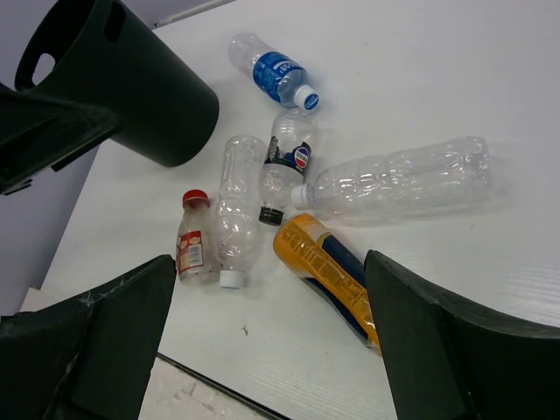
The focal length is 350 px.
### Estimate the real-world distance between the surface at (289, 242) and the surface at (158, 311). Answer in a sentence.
I get 10.0 inches.

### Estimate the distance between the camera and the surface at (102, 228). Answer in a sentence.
Its depth is about 27.6 inches.

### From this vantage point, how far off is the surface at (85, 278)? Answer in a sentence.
I'd say 26.5 inches.

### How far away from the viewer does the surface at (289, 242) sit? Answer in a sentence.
It's about 14.8 inches away.

